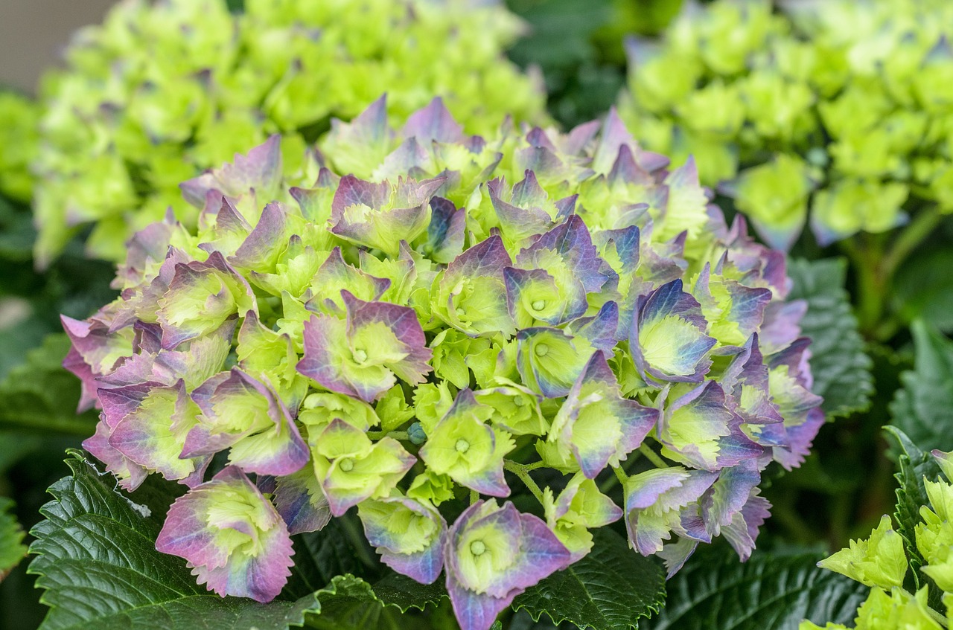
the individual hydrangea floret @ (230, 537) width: 32mm
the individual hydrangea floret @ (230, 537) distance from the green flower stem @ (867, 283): 287mm
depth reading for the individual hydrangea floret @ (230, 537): 317mm
